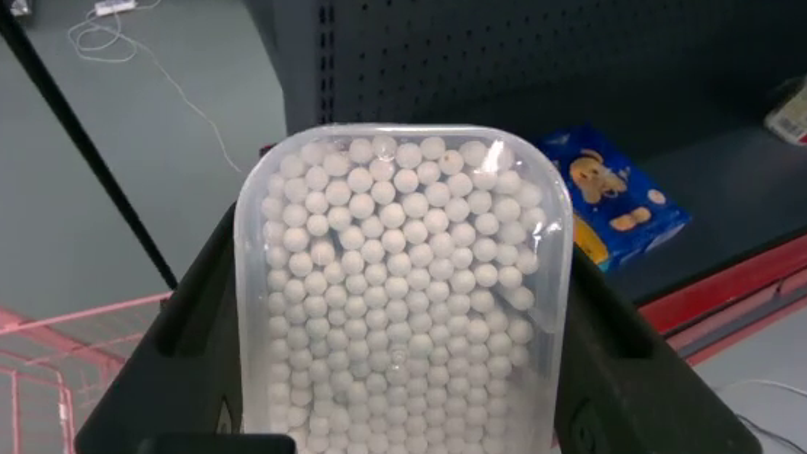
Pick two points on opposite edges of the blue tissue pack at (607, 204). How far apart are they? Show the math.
Physical size: about 14.2 cm
Edges: (541, 138), (652, 248)
Size in the image = sqrt((652 - 541)^2 + (248 - 138)^2) = 156 px
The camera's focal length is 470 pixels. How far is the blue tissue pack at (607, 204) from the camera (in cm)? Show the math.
Depth = focal length * physical size / size in the image = 470 * 14.2 / 156 = 42.8 cm
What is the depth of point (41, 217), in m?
1.628
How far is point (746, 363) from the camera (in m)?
1.315
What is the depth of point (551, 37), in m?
0.546
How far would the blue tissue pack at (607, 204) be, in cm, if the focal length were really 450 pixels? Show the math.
Depth = focal length * physical size / size in the image = 450 * 14.2 / 156 = 41.0 cm
